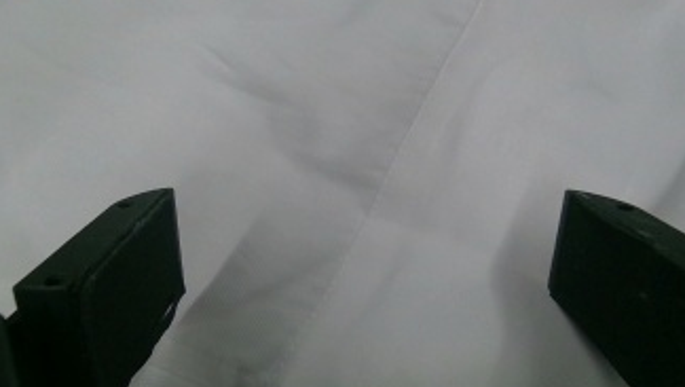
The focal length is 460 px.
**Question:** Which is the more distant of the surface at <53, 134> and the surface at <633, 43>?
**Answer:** surface at <633, 43>

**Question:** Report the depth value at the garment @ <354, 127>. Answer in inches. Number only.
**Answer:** 5.7

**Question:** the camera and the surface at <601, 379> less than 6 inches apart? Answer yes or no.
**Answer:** yes

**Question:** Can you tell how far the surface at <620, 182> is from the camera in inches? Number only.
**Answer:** 5.2

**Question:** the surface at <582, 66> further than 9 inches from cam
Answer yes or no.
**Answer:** no

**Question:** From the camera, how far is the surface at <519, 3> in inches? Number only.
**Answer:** 6.6

